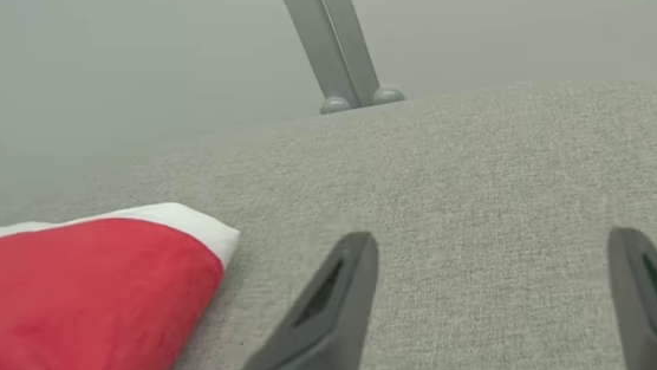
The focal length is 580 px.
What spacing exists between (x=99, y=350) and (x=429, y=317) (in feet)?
0.362

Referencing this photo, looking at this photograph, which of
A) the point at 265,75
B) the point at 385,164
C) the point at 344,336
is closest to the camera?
the point at 344,336

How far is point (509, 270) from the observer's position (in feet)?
0.695

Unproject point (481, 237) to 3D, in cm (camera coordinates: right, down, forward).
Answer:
(6.2, 2.2, 23.3)

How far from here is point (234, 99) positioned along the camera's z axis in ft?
2.529

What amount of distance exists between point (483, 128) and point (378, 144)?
0.061 meters

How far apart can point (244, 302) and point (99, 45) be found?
60.5cm

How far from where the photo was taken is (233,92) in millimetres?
765

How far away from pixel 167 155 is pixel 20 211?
0.299 feet

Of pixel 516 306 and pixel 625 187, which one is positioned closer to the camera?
pixel 516 306

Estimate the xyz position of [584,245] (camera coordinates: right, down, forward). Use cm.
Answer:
(9.6, 2.3, 20.8)

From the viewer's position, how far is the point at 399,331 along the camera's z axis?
20.9cm

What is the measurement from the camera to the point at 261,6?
68.6 cm

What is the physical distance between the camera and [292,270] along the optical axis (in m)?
0.259

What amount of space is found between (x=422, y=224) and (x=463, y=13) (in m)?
0.435

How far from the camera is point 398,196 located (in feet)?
0.913

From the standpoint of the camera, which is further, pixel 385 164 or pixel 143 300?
pixel 385 164

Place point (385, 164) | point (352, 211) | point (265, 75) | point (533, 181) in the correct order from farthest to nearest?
point (265, 75)
point (385, 164)
point (352, 211)
point (533, 181)

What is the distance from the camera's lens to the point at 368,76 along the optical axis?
0.703 meters

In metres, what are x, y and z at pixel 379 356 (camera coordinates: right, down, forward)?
(0.018, 0.060, 0.203)

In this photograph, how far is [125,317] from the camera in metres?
0.225

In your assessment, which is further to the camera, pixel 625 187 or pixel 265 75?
pixel 265 75

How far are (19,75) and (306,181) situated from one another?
64.0cm
